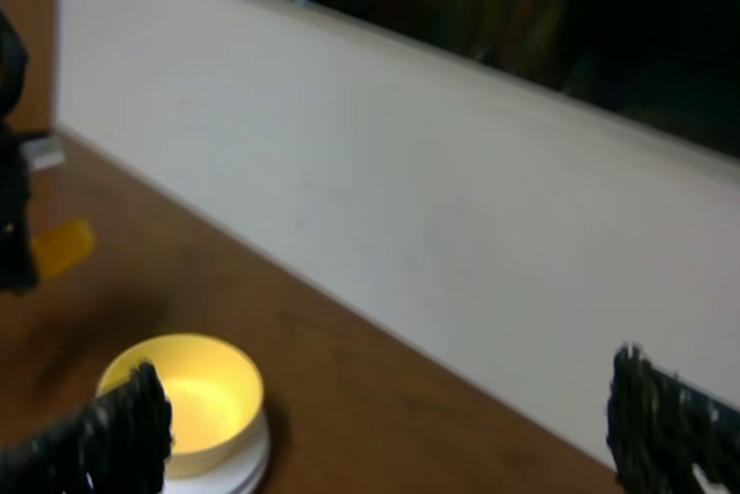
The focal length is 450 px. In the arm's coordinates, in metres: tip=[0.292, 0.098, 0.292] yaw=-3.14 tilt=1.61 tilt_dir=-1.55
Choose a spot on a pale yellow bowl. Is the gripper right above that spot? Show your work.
Pale yellow bowl: pixel (210, 376)
Going straight down, the gripper lands: below the image
Gap right in the image ≈ -0.085 m
Gap up in the image ≈ 0.240 m
Image right, in the arm's axes = (cos(yaw), sin(yaw)) = (cos(-3.14), sin(-3.14)) = (-1.000, -0.002)
Image up, in the arm's axes = (-sin(yaw), cos(yaw)) = (0.002, -1.000)
Move = gap right * image right + gap up * image up = -0.085 * (-1.000, -0.002) + 0.240 * (0.002, -1.000) = (0.085, -0.240) m
Goal = tip + move = (0.292, 0.098) + (0.085, -0.240) = (0.377, -0.142) m
Length of the move = sqrt(0.085^2 + (-0.240)^2) = 0.255 m
Lined up (within 0.02 m)? 0.255 >= 0.02, so no
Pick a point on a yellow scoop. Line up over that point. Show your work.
Yellow scoop: pixel (63, 244)
Going straight down, the gripper lands: below the image
Gap right in the image ≈ -0.236 m
Gap up in the image ≈ 0.271 m
Image right, in the arm's axes = (cos(yaw), sin(yaw)) = (cos(-3.14), sin(-3.14)) = (-1.000, -0.002)
Image up, in the arm's axes = (-sin(yaw), cos(yaw)) = (0.002, -1.000)
Move = gap right * image right + gap up * image up = -0.236 * (-1.000, -0.002) + 0.271 * (0.002, -1.000) = (0.237, -0.271) m
Goal = tip + move = (0.292, 0.098) + (0.237, -0.271) = (0.529, -0.173) m
Length of the move = sqrt(0.237^2 + (-0.271)^2) = 0.360 m
Lined up before moving (within 0.02 m)? 0.360 >= 0.02, so no
